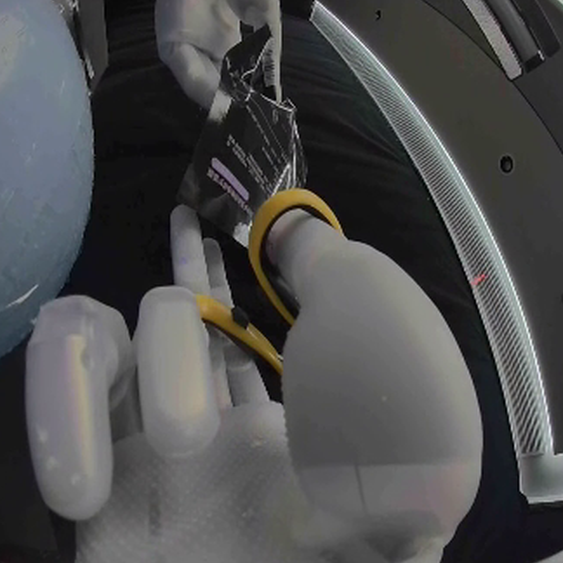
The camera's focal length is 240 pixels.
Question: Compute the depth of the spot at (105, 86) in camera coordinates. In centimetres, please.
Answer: 80.5

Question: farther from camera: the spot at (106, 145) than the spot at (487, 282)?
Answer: no

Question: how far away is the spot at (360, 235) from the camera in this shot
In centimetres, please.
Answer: 95.2

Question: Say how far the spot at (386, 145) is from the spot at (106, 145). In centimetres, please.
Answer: 157.4

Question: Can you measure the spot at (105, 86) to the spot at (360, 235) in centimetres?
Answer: 135.3

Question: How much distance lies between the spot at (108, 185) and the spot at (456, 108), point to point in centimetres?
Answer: 178.3

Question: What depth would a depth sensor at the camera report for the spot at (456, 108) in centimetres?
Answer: 104.8

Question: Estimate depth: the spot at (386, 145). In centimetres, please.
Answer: 139.7

